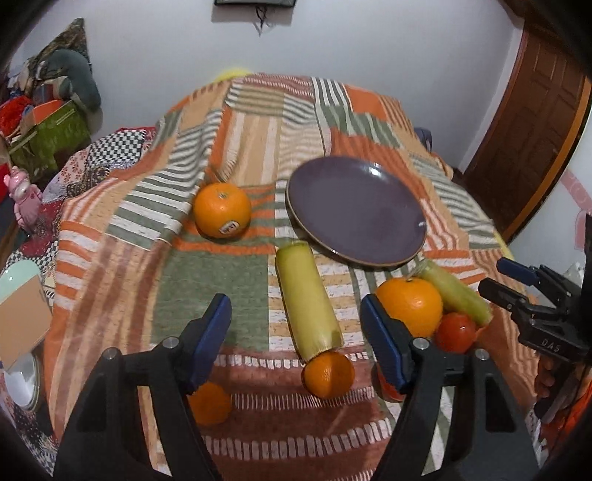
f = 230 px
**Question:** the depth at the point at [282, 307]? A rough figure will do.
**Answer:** Depth: 0.19m.

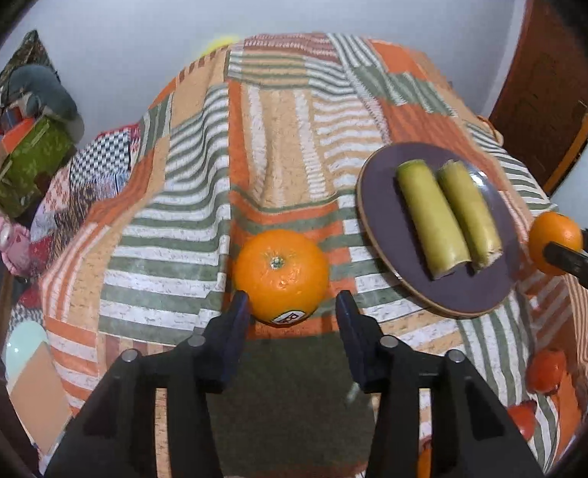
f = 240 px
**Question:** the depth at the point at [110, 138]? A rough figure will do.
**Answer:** Depth: 0.45m.

